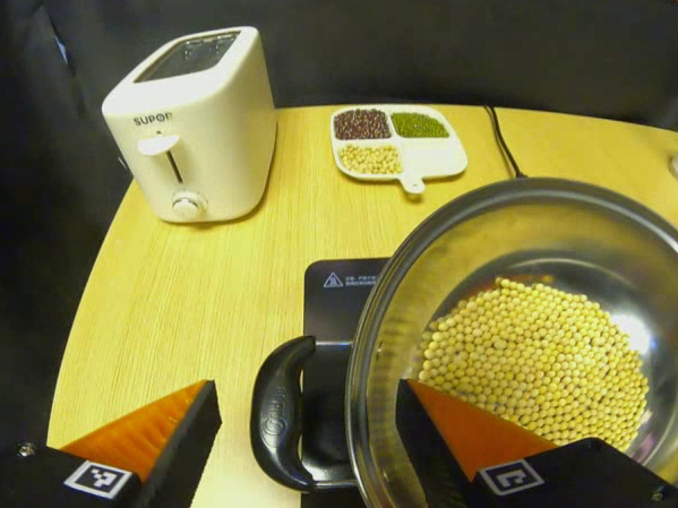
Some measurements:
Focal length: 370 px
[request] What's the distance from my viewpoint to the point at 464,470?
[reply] Around 8.0 centimeters.
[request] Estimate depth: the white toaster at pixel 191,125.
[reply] Around 25.0 centimeters.
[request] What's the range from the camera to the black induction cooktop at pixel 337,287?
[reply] Around 25.4 centimeters.
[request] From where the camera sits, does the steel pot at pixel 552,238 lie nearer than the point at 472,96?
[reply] Yes.
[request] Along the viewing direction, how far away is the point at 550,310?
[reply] Around 23.1 centimeters.
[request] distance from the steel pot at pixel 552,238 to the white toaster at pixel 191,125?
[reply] Around 28.9 centimeters.
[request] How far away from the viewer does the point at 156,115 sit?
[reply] Around 23.8 centimeters.
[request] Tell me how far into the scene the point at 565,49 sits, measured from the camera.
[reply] Around 37.3 centimeters.
